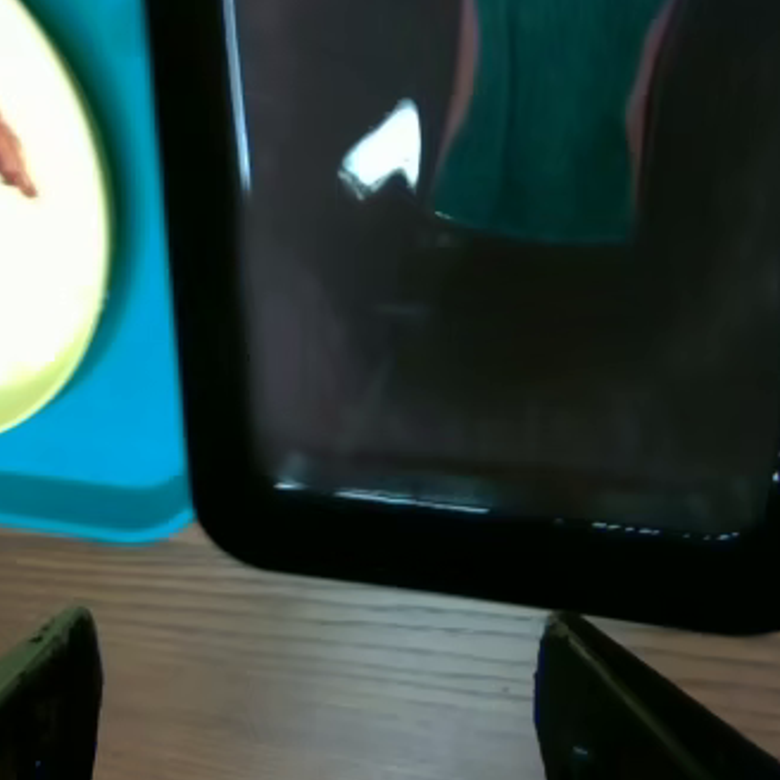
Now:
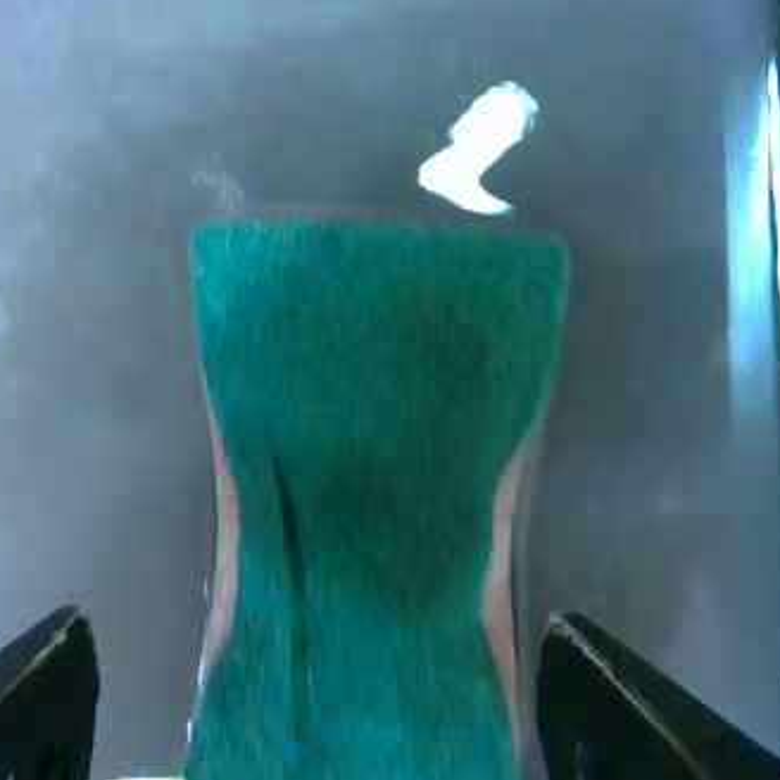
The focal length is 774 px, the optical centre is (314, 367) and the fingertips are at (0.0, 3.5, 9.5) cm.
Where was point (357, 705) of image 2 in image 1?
[543, 149]
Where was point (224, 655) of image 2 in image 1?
[463, 125]
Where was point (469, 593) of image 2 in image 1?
[620, 94]
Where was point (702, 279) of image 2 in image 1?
out of view
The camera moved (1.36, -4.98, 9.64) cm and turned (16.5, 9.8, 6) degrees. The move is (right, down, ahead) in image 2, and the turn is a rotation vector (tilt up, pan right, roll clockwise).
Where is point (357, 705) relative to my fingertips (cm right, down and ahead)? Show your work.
Match in image 1: (543, 149)
Lens distortion: small
Corrected for the turn = (543, 149) rotated by (-16.5, -9.8, -6) degrees = (387, 366)
Parallax in y = 366 - 705 = -339 px
Pixels from centre = 366 - 367 = -1 px
Depth = (focal length * move down - pixels from centre * move ahead) / parallax = (774 * (-4.98) - (-1) * 9.64) / (-339) = (-3854.52 - (-9.64)) / (-339) = -3844.88 / (-339) = 11.3 cm
Right of the camera = (x - centre x) * depth / focal length = (357 - 314) * 11.3 / 774 = 0.6 cm
Down from the camera = (y - centre y) * depth / focal length = (705 - 367) * 11.3 / 774 = 4.9 cm
From the fingertips = (right, down, depth) - fingertips = (0.6, 4.9, 11.3) - (0.0, 3.5, 9.5) = (0.6, 1.4, 1.8) cm
If I closed now, would that point be between the fingertips? no
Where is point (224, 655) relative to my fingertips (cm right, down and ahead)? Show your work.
Match in image 1: (463, 125)
Lens distortion: small
Corrected for the turn = (463, 125) rotated by (-16.5, -9.8, -6) degrees = (311, 351)
Parallax in y = 351 - 655 = -304 px
Pixels from centre = 351 - 367 = -16 px
Depth = (focal length * move down - pixels from centre * move ahead) / parallax = (774 * (-4.98) - (-16) * 9.64) / (-304) = (-3854.52 - (-154.24)) / (-304) = -3700.28 / (-304) = 12.2 cm
Right of the camera = (x - centre x) * depth / focal length = (224 - 314) * 12.2 / 774 = -1.4 cm
Down from the camera = (y - centre y) * depth / focal length = (655 - 367) * 12.2 / 774 = 4.5 cm
From the fingertips = (right, down, depth) - fingertips = (-1.4, 4.5, 12.2) - (0.0, 3.5, 9.5) = (-1.4, 1.0, 2.7) cm
If I closed now, would that point be between the fingertips? no
